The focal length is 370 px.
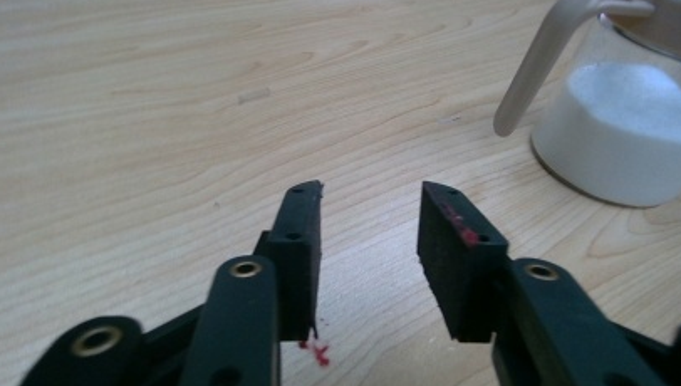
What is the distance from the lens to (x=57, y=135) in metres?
0.198

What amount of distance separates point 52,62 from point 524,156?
315 millimetres

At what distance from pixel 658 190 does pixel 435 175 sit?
10.7 centimetres

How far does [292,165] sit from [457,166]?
90 millimetres

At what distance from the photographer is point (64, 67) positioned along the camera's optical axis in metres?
0.244

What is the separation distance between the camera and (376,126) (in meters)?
0.221

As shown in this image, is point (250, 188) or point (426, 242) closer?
point (426, 242)

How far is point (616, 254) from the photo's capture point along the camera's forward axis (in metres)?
0.168

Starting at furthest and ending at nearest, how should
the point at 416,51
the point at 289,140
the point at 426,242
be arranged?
the point at 416,51 > the point at 289,140 > the point at 426,242

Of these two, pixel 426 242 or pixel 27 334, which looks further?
pixel 27 334

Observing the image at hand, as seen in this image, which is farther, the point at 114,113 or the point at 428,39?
the point at 428,39

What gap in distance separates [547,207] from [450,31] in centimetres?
20.5

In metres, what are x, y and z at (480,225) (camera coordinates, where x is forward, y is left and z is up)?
(0.079, -0.030, -0.007)

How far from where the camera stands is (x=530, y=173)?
20.2 centimetres

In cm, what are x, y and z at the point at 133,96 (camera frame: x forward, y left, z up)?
(22.8, 13.1, 6.1)

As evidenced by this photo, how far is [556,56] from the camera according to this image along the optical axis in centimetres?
15.5

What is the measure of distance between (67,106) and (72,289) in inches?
5.24

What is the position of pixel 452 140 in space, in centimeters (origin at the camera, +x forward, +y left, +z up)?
(21.8, -6.6, 3.2)

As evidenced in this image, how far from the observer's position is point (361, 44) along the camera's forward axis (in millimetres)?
295

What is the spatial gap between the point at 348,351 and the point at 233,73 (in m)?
0.202

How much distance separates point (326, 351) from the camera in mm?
131

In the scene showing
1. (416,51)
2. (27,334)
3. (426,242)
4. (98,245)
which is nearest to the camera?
(426,242)

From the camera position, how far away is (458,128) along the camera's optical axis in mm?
226
